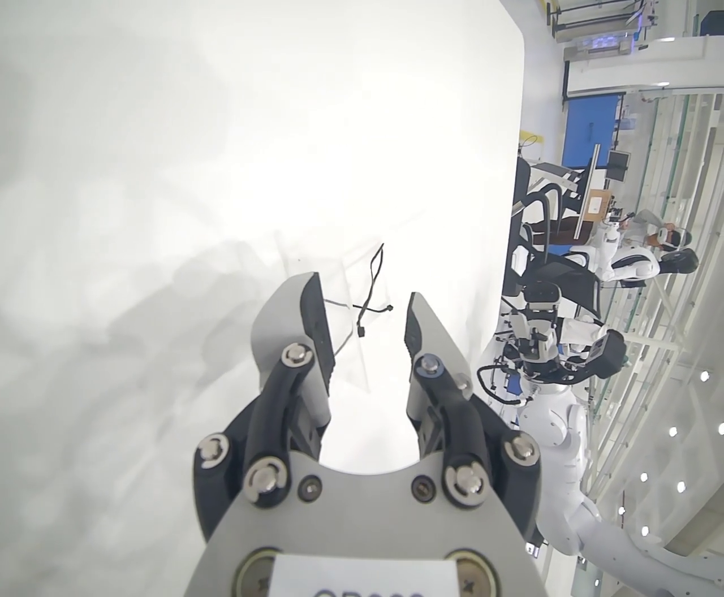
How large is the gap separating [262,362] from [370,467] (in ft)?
0.802

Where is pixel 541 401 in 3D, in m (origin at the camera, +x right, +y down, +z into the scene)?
(0.304, 0.181, 0.464)

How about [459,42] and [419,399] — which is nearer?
[419,399]

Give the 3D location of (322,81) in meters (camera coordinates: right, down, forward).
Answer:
(-0.024, -0.116, 0.139)

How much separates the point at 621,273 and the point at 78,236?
9.117ft

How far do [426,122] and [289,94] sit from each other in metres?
0.146

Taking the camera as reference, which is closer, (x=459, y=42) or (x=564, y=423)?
(x=459, y=42)

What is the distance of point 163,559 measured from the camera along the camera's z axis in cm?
11.9

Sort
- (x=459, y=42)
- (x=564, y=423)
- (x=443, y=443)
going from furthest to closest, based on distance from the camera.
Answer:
(x=564, y=423), (x=459, y=42), (x=443, y=443)

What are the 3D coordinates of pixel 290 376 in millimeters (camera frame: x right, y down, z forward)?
(-23, 23, 81)

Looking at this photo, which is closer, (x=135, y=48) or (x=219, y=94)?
(x=135, y=48)

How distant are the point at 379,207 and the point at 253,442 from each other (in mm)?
175

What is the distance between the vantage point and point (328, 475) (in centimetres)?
6.1

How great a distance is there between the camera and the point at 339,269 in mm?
181

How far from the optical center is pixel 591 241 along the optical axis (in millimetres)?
2154

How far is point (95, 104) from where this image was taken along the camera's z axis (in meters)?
0.075

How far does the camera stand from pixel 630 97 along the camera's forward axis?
3.765 meters

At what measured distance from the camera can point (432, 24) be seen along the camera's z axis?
0.205 metres

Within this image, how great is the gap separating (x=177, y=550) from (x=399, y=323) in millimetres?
216

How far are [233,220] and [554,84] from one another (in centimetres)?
549.6

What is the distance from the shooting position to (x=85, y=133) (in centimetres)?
7.5

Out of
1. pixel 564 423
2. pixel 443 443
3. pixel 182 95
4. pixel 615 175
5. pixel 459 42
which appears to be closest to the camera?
pixel 443 443

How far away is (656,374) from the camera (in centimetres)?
424.9
